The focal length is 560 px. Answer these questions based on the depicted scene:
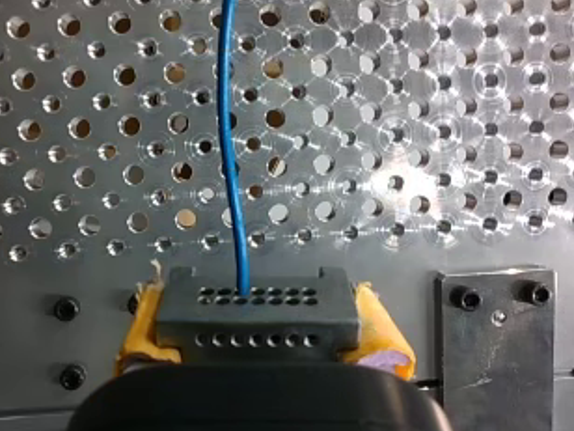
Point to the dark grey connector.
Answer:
(261,329)

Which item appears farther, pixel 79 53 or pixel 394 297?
pixel 394 297

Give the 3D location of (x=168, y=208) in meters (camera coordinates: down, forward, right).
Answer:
(-0.003, 0.232, -0.050)

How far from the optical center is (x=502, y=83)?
24.3 cm

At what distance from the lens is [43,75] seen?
22.1 centimetres

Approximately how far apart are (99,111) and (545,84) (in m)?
0.185

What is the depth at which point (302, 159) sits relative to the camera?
0.777ft

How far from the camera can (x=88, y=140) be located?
0.226m

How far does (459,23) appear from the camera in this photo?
23.8 cm

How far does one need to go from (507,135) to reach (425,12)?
62 mm

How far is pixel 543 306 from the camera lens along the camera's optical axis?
25.1 centimetres

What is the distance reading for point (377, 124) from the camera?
23.9 centimetres

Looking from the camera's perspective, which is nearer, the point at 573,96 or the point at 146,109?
the point at 146,109

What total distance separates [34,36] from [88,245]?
86 millimetres

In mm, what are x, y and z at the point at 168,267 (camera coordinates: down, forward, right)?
(22, 236, -50)

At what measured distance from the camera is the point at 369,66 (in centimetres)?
23.8

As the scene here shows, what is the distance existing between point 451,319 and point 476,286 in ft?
0.058

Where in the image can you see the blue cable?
[232, 148]
